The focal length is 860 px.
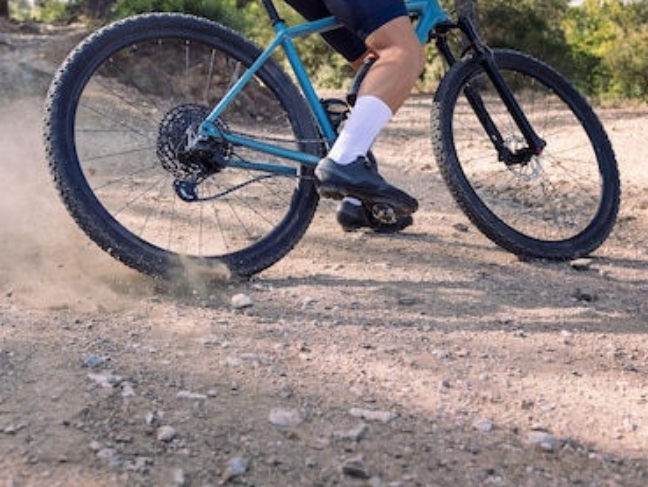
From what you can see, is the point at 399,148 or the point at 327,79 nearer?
the point at 399,148

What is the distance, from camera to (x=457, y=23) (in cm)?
387

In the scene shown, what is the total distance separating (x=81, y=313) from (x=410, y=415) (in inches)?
49.4

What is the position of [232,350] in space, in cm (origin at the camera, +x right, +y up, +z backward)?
(-29, -34, -273)

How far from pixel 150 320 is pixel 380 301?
35.1 inches

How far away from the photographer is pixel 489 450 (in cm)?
221

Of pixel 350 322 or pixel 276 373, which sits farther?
pixel 350 322

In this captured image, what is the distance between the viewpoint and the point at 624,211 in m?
5.72

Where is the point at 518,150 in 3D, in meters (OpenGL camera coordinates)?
(0.94, 0.45, -4.21)

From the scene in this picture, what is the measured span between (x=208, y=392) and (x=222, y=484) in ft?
1.47

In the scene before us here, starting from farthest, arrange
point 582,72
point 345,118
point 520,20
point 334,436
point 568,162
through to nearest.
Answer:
1. point 582,72
2. point 520,20
3. point 568,162
4. point 345,118
5. point 334,436

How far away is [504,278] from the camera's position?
12.1 ft

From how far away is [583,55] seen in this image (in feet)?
95.8

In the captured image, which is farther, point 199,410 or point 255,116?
point 255,116

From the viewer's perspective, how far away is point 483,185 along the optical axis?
18.2ft

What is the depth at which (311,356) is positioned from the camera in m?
2.74

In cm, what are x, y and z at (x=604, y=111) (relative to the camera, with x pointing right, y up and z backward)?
(353, 166, -1096)

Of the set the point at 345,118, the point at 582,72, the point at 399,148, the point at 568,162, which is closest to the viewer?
the point at 345,118

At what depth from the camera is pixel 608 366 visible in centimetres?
279

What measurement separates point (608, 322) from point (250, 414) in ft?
5.03

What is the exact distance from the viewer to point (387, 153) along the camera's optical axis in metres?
7.89

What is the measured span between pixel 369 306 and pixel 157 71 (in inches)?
90.6

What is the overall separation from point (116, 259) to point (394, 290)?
110cm
